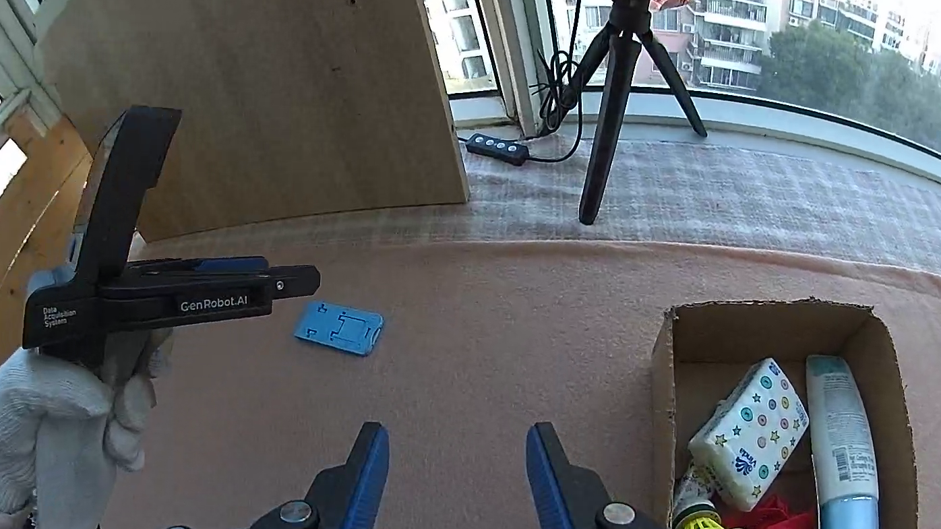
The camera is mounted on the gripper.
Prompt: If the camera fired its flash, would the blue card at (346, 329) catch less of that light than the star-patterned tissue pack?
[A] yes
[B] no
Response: A

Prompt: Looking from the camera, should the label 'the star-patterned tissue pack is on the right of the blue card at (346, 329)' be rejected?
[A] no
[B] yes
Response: A

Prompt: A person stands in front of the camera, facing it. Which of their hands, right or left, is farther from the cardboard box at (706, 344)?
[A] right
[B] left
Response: A

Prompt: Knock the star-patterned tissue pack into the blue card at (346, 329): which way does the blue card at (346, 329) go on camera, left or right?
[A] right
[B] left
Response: B

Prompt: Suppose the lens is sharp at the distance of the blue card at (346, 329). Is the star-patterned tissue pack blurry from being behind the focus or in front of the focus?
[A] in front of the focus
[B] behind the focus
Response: A

